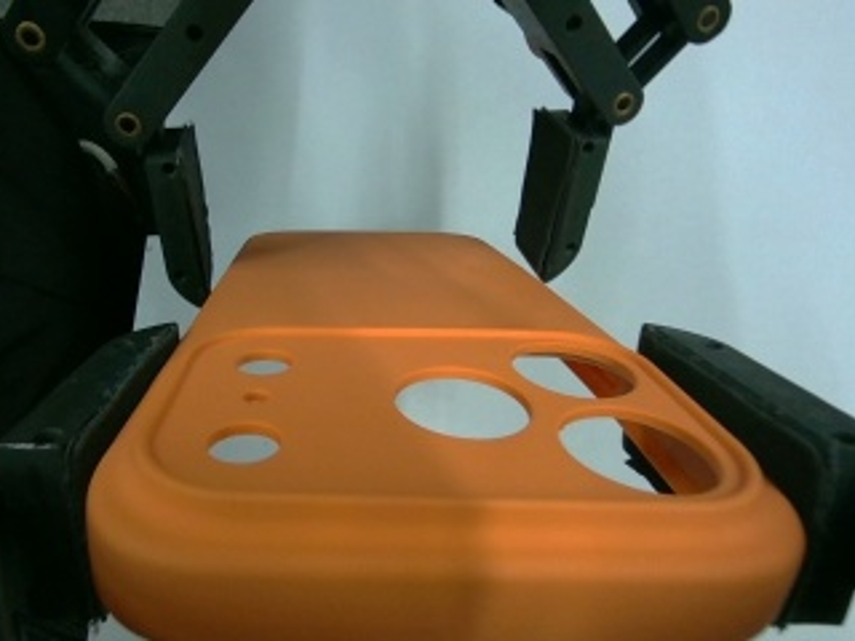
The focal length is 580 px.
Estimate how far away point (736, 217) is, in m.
0.250
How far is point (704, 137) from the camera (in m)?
0.258
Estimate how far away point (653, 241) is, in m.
0.244
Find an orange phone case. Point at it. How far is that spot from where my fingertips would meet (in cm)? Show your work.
Where the fingertips would meet: pixel (400, 353), depth ≈ 11.2 cm
Orange phone case: pixel (386, 530), depth ≈ 5.4 cm
Forward = object depth - fingertip depth = 5.4 - 11.2 = -5.8 cm
Right of the fingertips ≈ -0.6 cm
Down from the fingertips ≈ 1.3 cm
Straight-line distance = √(forward² + right² + down²) = √((-5.8)² + (-0.6)² + 1.3²) = 6.0 cm
